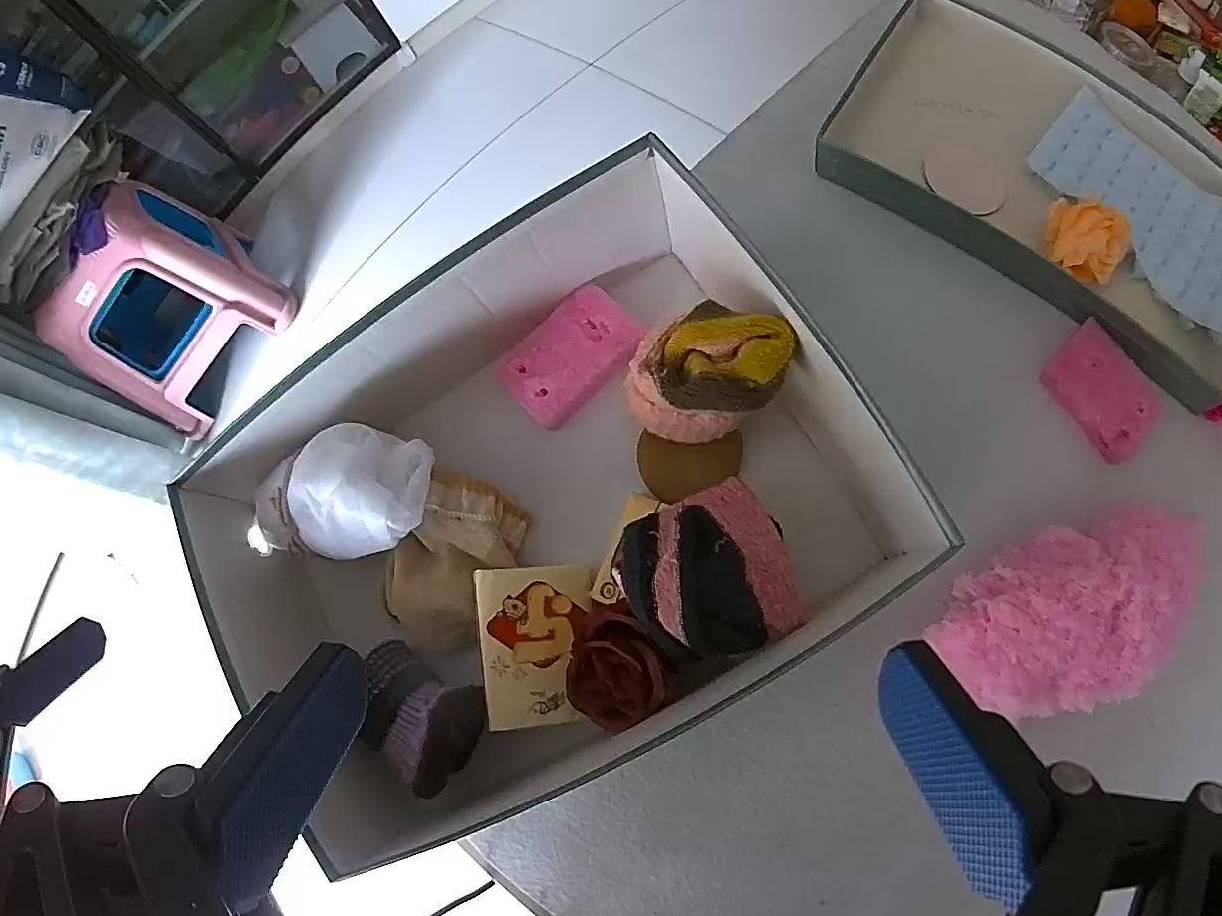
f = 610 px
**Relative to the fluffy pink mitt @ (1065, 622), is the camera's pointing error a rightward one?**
no

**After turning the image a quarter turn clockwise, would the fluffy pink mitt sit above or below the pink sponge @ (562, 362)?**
below

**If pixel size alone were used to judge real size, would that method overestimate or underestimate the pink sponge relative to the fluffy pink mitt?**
underestimate

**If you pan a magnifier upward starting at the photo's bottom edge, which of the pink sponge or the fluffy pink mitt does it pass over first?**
the fluffy pink mitt

